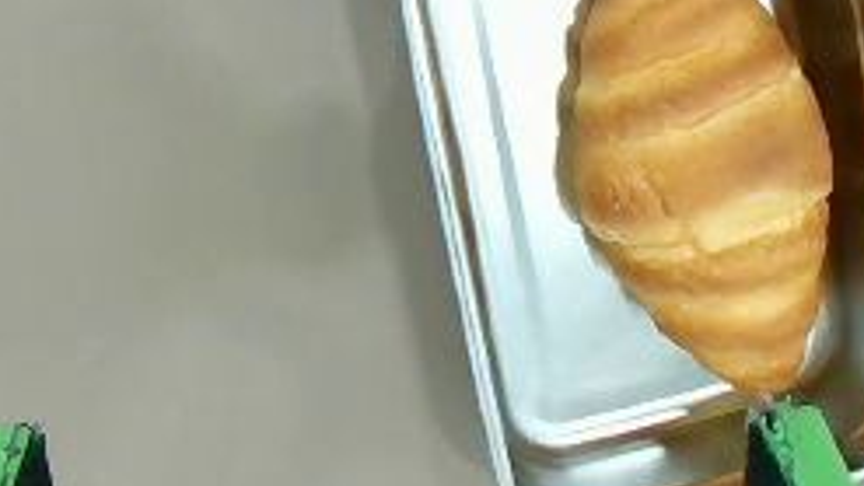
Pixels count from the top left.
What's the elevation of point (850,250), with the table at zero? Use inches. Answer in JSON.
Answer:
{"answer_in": 0.8}
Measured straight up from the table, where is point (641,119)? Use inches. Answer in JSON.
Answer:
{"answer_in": 1.5}
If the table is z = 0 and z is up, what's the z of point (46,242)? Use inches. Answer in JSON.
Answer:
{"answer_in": 0.0}
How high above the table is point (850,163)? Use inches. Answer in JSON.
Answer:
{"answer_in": 1.0}
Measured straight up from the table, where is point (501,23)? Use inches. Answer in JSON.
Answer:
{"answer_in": 0.0}
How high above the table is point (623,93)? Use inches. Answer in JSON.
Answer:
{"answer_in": 1.3}
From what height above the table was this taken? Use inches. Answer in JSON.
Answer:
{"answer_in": 13.9}
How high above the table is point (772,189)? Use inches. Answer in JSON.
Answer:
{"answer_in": 1.9}
